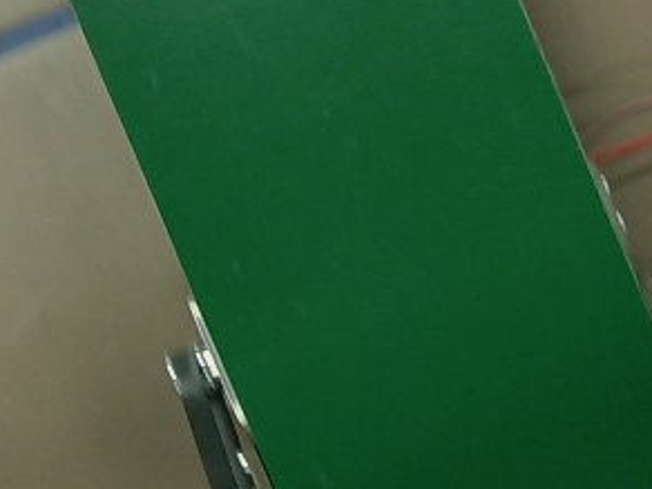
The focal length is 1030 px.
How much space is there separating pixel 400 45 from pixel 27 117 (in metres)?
0.18

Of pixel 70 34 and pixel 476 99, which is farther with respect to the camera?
pixel 70 34

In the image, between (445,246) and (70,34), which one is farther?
(70,34)

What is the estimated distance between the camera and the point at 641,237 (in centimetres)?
42.7

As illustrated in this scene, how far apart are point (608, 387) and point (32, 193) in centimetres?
25.6

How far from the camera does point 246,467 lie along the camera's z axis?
0.38 meters

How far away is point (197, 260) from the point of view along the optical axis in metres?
0.37

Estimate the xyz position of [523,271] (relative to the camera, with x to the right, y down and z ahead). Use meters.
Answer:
(0.070, 0.009, 0.362)

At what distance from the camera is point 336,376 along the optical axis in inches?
14.53

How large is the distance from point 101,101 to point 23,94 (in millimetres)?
34

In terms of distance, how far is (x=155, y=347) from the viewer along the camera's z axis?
45.0cm

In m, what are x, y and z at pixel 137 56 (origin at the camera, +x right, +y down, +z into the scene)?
(-0.067, -0.067, 0.374)

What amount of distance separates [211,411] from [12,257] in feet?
0.41

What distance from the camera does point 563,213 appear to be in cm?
35.9

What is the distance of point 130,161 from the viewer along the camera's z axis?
450mm

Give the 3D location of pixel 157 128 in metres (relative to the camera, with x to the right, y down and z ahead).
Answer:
(-0.060, -0.041, 0.373)

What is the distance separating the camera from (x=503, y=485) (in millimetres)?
364

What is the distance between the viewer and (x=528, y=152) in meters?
0.36

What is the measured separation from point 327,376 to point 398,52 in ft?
0.39

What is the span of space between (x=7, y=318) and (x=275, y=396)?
0.488 ft
